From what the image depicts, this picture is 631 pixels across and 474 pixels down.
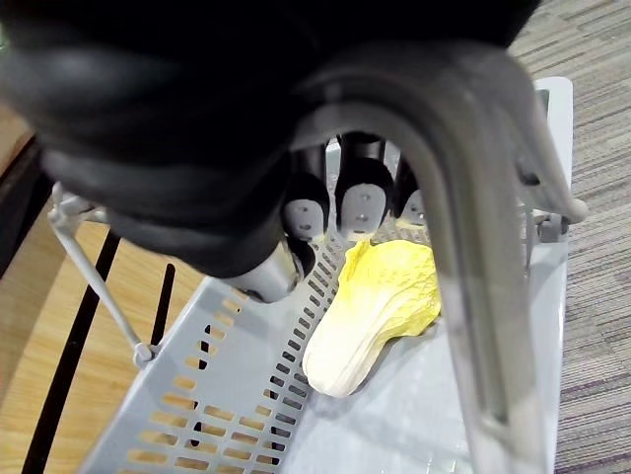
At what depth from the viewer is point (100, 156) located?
51 millimetres

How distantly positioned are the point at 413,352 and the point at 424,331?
0.024 meters

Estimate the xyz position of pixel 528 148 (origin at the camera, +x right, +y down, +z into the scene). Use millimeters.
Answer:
(47, -21, 64)

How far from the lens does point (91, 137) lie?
4.8 cm

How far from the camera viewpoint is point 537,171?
8.0cm

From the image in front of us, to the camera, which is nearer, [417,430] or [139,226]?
[139,226]

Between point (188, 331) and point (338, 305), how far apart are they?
143mm

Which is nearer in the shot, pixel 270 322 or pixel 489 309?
pixel 489 309

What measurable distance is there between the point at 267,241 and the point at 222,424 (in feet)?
0.731

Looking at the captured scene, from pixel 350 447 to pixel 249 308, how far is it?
0.498ft

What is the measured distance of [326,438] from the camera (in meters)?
0.276

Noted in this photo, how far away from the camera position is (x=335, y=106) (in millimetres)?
53

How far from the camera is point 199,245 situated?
6.9 centimetres

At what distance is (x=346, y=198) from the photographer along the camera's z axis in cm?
9.6

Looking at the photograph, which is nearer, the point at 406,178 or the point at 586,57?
the point at 406,178

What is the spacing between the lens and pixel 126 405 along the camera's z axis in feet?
0.658

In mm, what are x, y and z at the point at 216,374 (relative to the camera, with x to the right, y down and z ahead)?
(-72, 100, 237)

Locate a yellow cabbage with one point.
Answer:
(375, 306)
